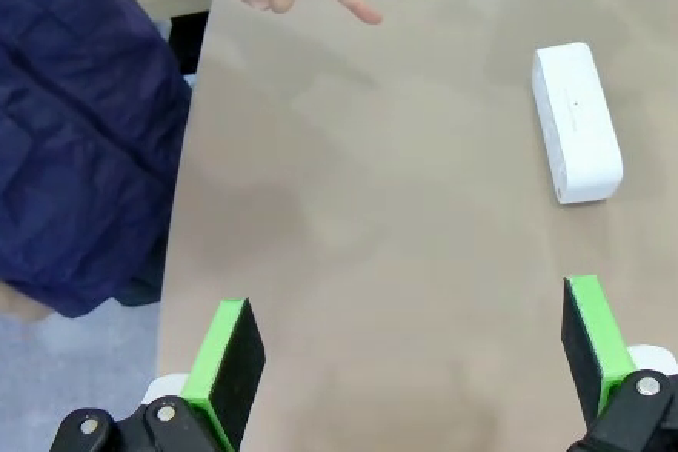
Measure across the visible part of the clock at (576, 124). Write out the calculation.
Real span ≈ 14.2 cm
Edges: (559, 44), (594, 202)
Span in the image = √((594 − 559)² + (202 − 44)²) = 162 px
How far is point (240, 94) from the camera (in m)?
0.570
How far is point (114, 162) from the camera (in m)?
0.532
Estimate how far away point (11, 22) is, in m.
0.401
